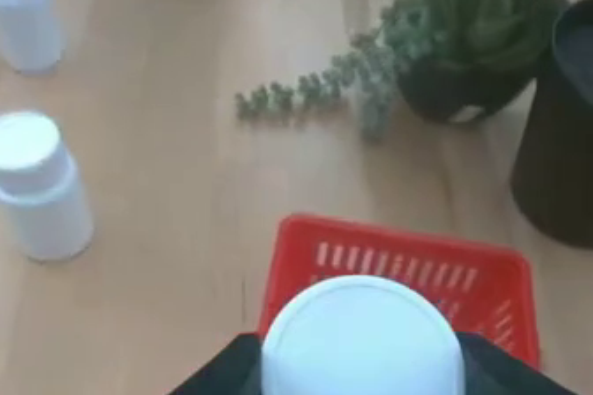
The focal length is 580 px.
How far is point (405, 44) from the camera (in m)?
0.335
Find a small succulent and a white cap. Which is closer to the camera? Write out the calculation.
Small succulent: at (473, 27), depth ≈ 30.7 cm
White cap: at (362, 374), depth ≈ 9.4 cm
Compare the depths: 9.4 < 30.7
Closer to the camera: white cap
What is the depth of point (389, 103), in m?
0.367
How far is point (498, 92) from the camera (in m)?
0.342
